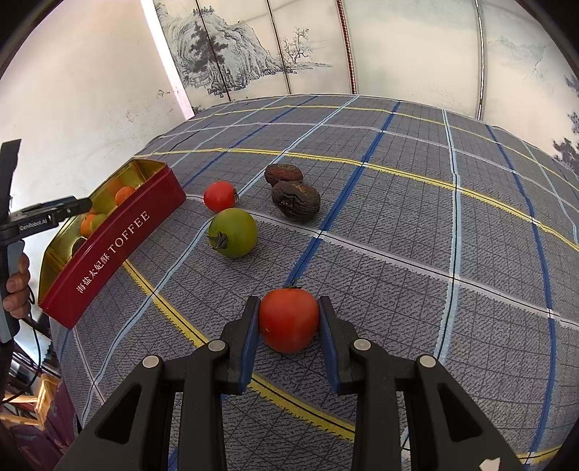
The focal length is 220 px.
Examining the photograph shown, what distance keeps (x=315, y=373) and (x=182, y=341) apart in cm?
9.0

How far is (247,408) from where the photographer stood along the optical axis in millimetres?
97

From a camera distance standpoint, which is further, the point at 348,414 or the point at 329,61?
the point at 329,61

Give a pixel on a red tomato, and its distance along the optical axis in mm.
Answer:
(288, 320), 101 mm

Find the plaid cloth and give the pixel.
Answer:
(416, 225)

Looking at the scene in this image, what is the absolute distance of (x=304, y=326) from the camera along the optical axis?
0.101 meters

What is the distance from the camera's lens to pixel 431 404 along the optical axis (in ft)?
0.145

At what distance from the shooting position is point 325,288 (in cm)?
13.7

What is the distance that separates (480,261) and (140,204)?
12.47 inches

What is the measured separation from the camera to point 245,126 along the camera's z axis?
0.385m

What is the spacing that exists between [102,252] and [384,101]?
56.4 cm

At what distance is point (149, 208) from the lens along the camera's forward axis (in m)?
0.209

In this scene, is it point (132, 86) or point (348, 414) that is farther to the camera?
point (132, 86)

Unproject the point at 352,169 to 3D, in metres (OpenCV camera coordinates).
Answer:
(0.067, -0.080, 0.215)

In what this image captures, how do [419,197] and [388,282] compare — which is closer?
[388,282]

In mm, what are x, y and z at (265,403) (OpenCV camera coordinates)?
(-13, 84, 98)

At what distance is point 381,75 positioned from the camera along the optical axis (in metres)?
0.582

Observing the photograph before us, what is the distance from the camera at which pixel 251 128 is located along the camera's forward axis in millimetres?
368

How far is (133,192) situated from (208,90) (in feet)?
5.223
